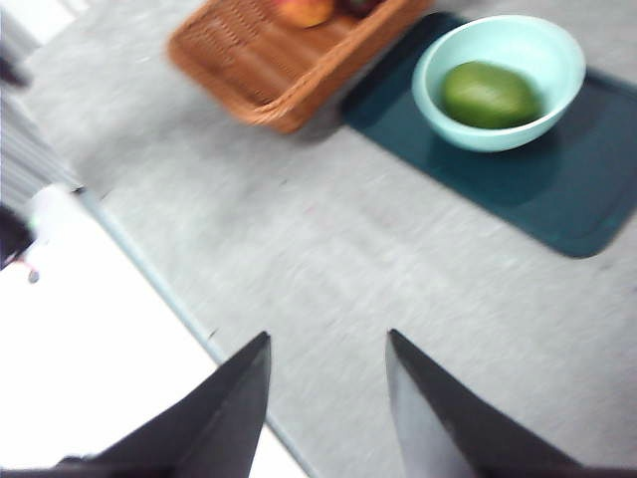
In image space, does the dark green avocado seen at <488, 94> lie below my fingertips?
no
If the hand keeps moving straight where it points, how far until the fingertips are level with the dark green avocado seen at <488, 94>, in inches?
10.4 inches
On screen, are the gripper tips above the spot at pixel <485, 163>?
no
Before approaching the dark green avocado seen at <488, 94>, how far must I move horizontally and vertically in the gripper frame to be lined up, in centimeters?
12.6 centimeters to the right, 4.9 centimeters up
